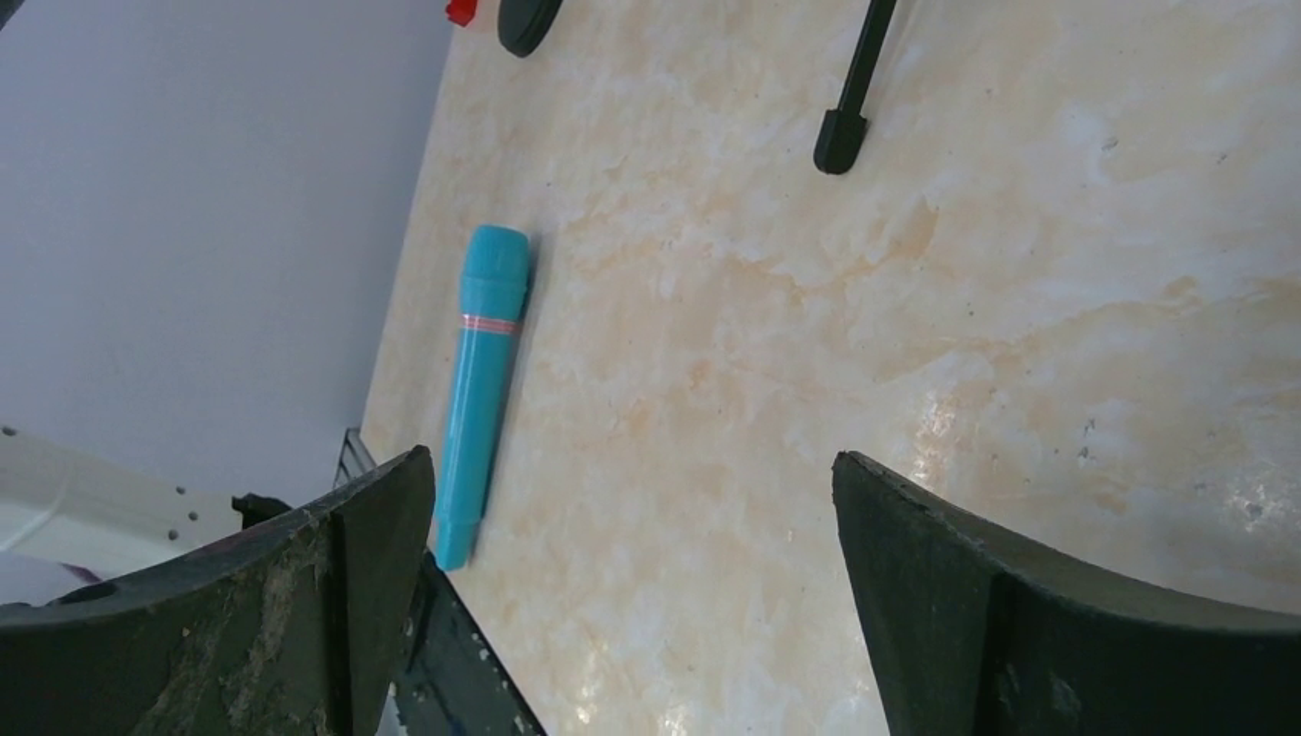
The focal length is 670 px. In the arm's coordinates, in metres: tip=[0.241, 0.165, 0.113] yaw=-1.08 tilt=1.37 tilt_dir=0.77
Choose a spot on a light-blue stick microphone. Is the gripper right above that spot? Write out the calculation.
Light-blue stick microphone: at (494, 275)
Spot straight below the gripper: (900, 507)
Offset right in the image ≈ -0.250 m
Offset up in the image ≈ 0.180 m
Image right, in the arm's axes = (cos(yaw), sin(yaw)) = (cos(-1.08), sin(-1.08)) = (0.471, -0.882)
Image up, in the arm's axes = (-sin(yaw), cos(yaw)) = (0.882, 0.471)
Move = offset right · image right + offset up · image up = -0.250 · (0.471, -0.882) + 0.180 · (0.882, 0.471) = (0.041, 0.305) m
Target = tip + move = (0.241, 0.165) + (0.041, 0.305) = (0.282, 0.470) m
Distance to move = √(0.041² + 0.305²) = 0.308 m
Lined up (within 0.02 m)? 0.308 ≥ 0.02, so no
